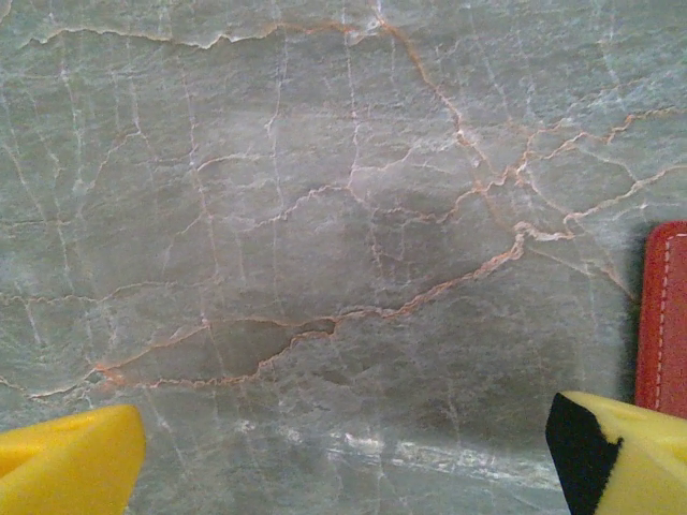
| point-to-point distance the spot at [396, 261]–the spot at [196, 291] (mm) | 57 |
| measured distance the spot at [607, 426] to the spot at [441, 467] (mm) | 52 |
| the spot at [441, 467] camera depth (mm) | 114 |
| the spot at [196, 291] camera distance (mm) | 120 |
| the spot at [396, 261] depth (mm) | 112 |
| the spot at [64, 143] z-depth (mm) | 122 |
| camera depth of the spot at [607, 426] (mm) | 74 |
